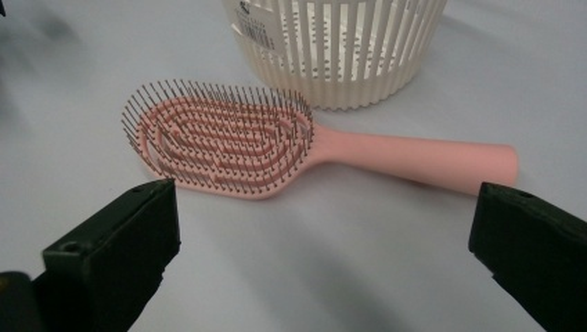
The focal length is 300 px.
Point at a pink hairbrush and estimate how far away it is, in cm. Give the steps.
Position in the image: (229, 139)
Edges: (124, 130), (517, 169)
Apparent size = sqrt((517 - 124)**2 + (169 - 130)**2) = 395 px
Actual size ~ 25.4 cm
Depth = focal length * actual size / apparent size = 300 * 25.4 / 395 = 19.3 cm
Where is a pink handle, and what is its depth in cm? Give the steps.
Position in the image: (452, 165)
Edges: (320, 154), (516, 172)
Apparent size = sqrt((516 - 320)**2 + (172 - 154)**2) = 197 px
Actual size ~ 10.1 cm
Depth = focal length * actual size / apparent size = 300 * 10.1 / 197 = 15.4 cm
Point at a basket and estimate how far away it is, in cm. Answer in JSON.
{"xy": [337, 50], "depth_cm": 16.3}
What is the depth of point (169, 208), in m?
0.083
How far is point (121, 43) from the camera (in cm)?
28.3
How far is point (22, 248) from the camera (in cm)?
18.8
